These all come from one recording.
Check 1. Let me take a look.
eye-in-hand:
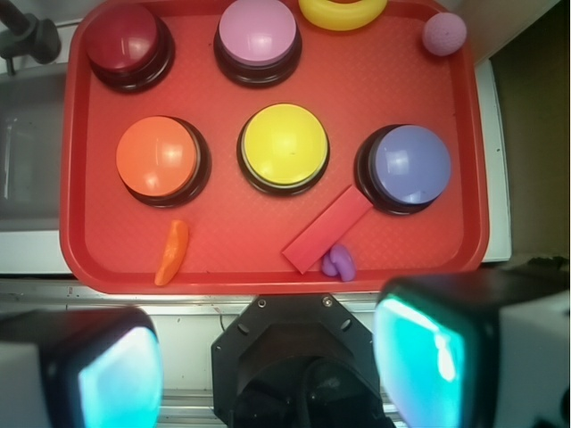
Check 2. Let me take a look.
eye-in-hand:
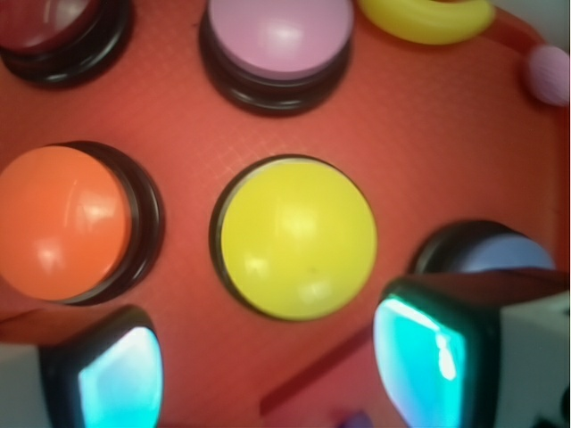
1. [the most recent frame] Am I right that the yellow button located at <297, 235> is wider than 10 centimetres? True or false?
false
